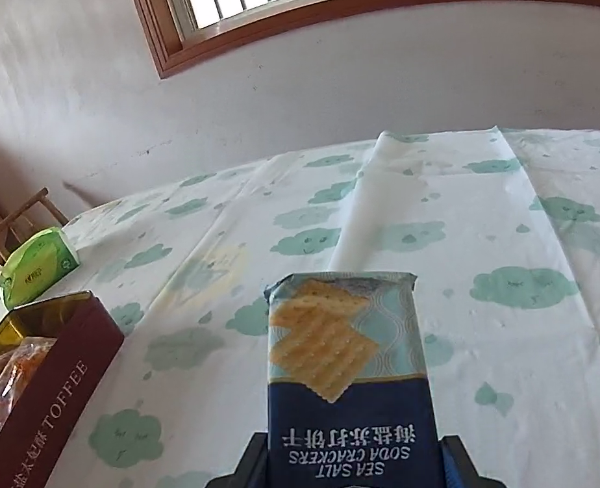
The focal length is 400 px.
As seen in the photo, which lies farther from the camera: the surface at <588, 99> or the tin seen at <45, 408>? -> surface at <588, 99>
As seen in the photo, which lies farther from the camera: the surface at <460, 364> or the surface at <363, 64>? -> surface at <363, 64>
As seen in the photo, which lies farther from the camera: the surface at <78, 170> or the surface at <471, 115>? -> surface at <78, 170>
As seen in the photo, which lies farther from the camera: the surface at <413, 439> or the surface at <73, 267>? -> surface at <73, 267>
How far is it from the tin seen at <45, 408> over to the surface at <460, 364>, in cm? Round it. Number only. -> 27
